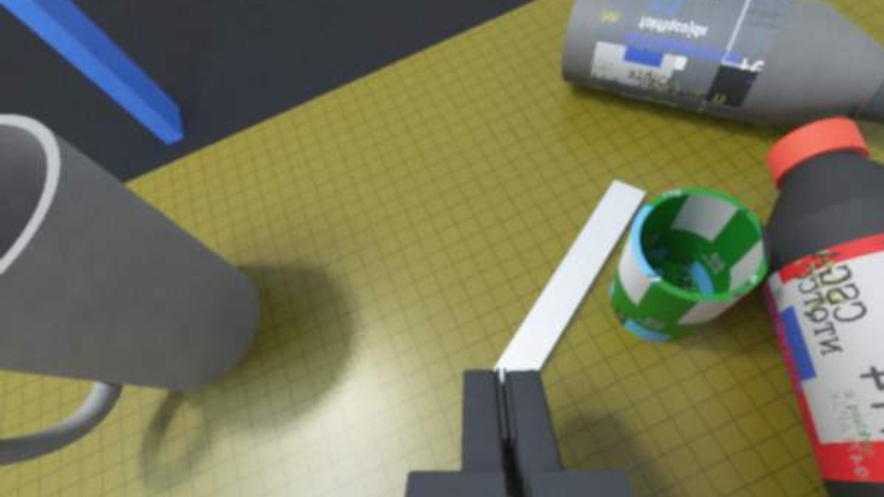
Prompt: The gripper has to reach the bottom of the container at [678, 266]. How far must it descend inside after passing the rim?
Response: 2.0 inches

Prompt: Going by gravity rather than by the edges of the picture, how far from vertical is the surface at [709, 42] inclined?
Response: 47 degrees

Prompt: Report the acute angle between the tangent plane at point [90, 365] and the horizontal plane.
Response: 87 degrees

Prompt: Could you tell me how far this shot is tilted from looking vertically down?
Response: 31 degrees

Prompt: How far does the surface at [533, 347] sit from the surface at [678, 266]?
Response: 3.0 inches

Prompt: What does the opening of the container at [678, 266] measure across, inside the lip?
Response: 1.5 inches

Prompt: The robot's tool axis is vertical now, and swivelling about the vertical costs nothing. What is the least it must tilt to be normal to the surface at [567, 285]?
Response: 0 degrees

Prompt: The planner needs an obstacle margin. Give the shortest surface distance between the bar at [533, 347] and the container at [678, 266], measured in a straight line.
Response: 0.3 inches

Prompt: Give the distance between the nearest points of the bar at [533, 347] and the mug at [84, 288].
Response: 4.7 inches

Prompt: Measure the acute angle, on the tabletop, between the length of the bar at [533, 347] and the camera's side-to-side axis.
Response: 54 degrees

